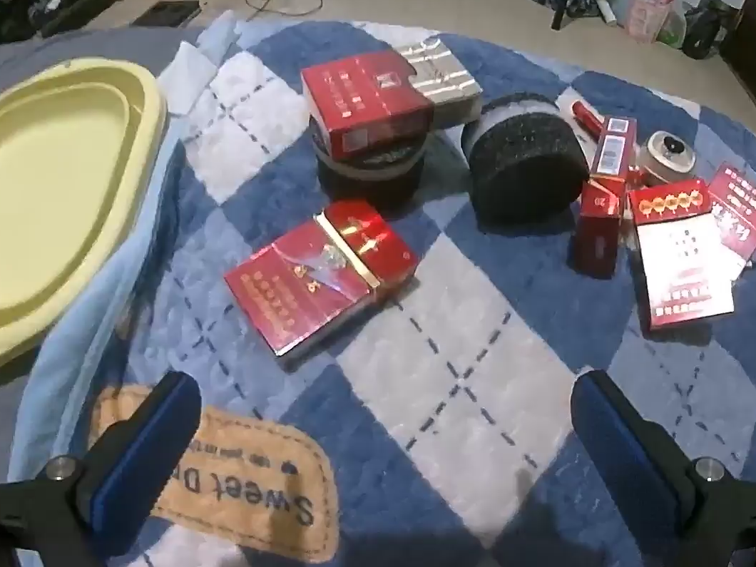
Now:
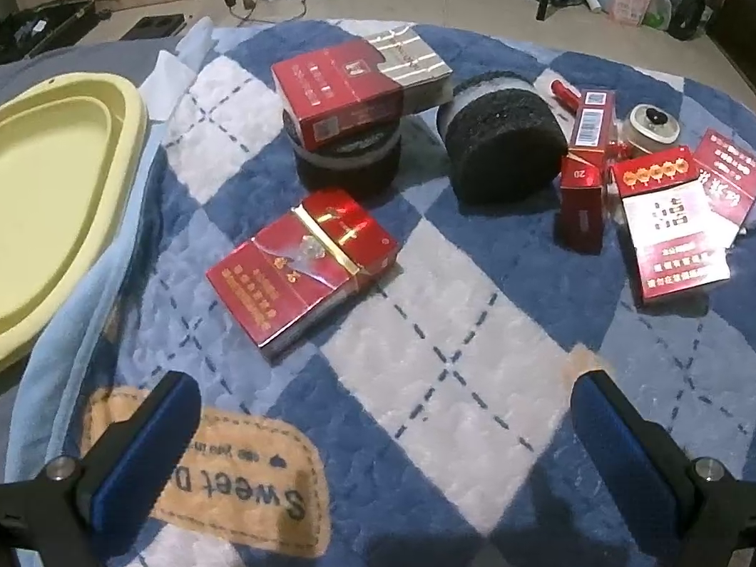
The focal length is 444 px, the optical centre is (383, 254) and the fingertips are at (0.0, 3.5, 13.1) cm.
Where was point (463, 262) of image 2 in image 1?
[480, 279]
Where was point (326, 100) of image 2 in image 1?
[357, 112]
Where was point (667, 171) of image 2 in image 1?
[682, 202]
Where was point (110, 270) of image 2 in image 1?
[125, 266]
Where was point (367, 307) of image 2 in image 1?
[382, 319]
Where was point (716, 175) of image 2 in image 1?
[728, 208]
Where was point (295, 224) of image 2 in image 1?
[316, 232]
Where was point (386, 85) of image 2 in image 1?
[417, 101]
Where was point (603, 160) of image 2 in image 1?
[622, 189]
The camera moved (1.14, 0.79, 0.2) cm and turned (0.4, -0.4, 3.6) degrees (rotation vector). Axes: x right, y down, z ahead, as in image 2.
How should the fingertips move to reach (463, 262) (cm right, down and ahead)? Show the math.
Same point in image 1: (480, 279)
Lens distortion: small
Corrected for the turn = (480, 279) rotated by (-0.4, 0.4, -3.6) degrees = (485, 276)
Disparity in x = 485 - 463 = 22 px
Pixels from centre = 485 - 383 = 102 px
Depth = (focal length * move right - pixels from centre * move ahead) / disparity = (444 * 1.14 - 102 * 0.2) / 22 = (506.16 - 20.4) / 22 = 485.76 / 22 = 22.1 cm
Right of the camera = (x - centre x) * depth / focal length = (463 - 383) * 22.1 / 444 = 4.0 cm
Down from the camera = (y - centre y) * depth / focal length = (262 - 254) * 22.1 / 444 = 0.4 cm
Offset = (right, down, depth) - fingertips = (4.0, 0.4, 22.1) - (0.0, 3.5, 13.1) = (4.0, -3.1, 9.0) cm
Between the fingers? no
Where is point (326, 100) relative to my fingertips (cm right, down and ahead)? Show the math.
Same point in image 1: (357, 112)
Lens distortion: small
Corrected for the turn = (357, 112) rotated by (-0.4, 0.4, -3.6) degrees = (351, 117)
Disparity in x = 351 - 326 = 25 px
Pixels from centre = 351 - 383 = -32 px
Depth = (focal length * move right - pixels from centre * move ahead) / disparity = (444 * 1.14 - (-32) * 0.2) / 25 = (506.16 - (-6.4)) / 25 = 512.56 / 25 = 20.5 cm
Right of the camera: about -2.8 cm
Down from the camera: about -7.4 cm
Offset = (right, down, depth) - fingertips = (-2.8, -7.4, 20.5) - (0.0, 3.5, 13.1) = (-2.8, -10.9, 7.4) cm
Between the fingers? no
